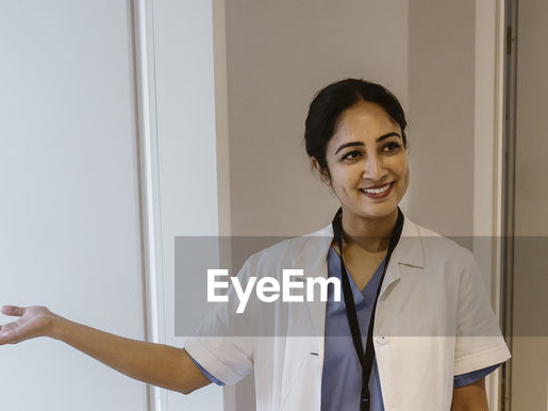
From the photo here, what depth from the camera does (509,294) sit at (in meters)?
3.76

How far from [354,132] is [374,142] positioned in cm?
4

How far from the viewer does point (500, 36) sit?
287cm

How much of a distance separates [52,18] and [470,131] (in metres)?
1.32

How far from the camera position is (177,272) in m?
1.88

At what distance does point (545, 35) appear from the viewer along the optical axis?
11.8 ft

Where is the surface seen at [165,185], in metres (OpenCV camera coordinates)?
(-0.21, -0.04, 1.88)

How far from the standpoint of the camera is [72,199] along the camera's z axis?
1.86 m

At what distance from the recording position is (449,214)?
9.10 feet

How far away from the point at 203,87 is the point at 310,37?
436mm

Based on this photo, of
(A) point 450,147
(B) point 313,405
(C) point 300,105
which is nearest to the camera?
(B) point 313,405

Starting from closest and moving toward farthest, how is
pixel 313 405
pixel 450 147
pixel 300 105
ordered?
pixel 313 405 < pixel 300 105 < pixel 450 147

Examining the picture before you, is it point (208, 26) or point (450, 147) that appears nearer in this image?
point (208, 26)

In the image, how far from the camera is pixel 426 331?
1625 mm

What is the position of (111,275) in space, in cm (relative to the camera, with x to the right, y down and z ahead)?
(-32, 14, 187)

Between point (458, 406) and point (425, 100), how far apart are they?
125cm

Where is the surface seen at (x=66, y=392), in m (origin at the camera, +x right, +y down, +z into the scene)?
(-0.41, 0.37, 1.87)

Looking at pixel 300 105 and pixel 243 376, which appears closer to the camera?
pixel 243 376

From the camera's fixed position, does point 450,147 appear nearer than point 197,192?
No

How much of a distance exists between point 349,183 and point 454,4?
4.19 feet

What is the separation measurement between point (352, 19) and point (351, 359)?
1.05 m

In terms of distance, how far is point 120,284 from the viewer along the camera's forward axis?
1869 mm

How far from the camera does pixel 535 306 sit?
3695 millimetres
